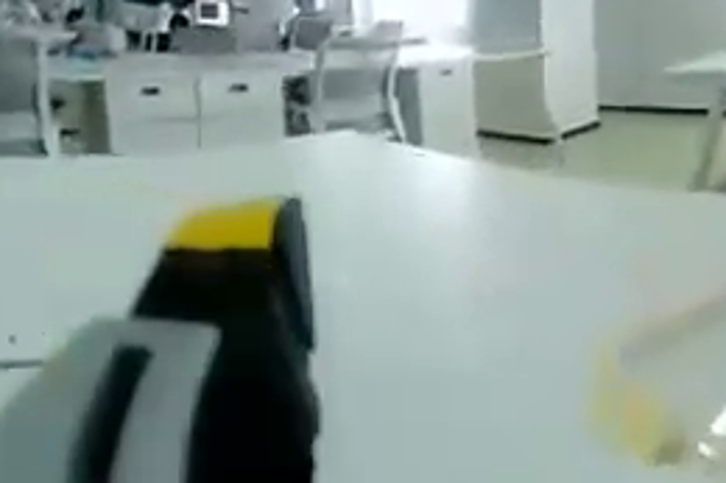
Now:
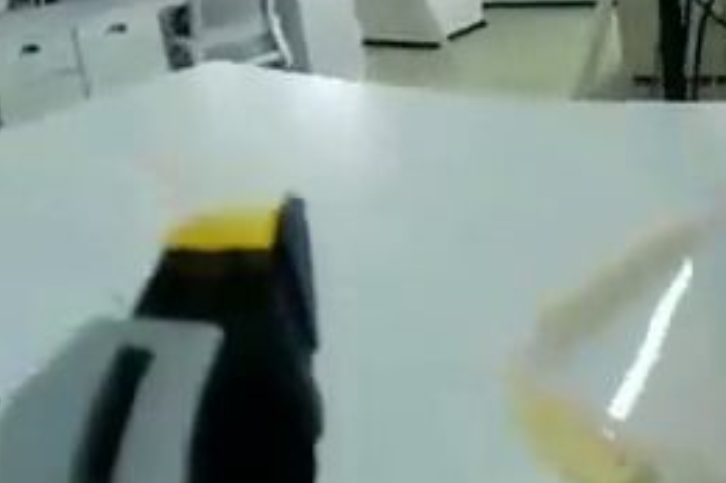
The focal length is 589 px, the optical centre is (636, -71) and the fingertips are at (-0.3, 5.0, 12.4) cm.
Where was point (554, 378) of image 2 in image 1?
[626, 379]
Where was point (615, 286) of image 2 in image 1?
[682, 322]
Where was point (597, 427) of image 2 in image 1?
[652, 411]
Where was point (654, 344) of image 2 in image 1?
[707, 362]
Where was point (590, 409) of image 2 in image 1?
[650, 399]
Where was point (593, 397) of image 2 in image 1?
[653, 392]
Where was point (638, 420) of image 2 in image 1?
[683, 408]
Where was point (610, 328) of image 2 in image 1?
[673, 349]
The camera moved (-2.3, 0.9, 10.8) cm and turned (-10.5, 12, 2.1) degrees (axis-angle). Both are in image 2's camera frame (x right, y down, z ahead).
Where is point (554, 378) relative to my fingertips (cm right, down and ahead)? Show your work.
Same point in image 1: (626, 379)
Lens distortion: too large to triangulate
Depth ≈ 21.9 cm
Right of the camera ≈ -3.9 cm
Down from the camera ≈ 21.5 cm
From the fingertips = (right, down, depth) - fingertips = (-3.9, 21.5, 21.9) - (-0.3, 5.0, 12.4) = (-3.6, 16.5, 9.5) cm
Between the fingers? no
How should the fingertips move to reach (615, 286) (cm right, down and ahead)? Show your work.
Same point in image 1: (682, 322)
Lens distortion: too large to triangulate
Depth ≈ 29.6 cm
Right of the camera ≈ -1.2 cm
Down from the camera ≈ 20.7 cm
From the fingertips = (right, down, depth) - fingertips = (-1.2, 20.7, 29.6) - (-0.3, 5.0, 12.4) = (-0.9, 15.7, 17.2) cm
Between the fingers? no
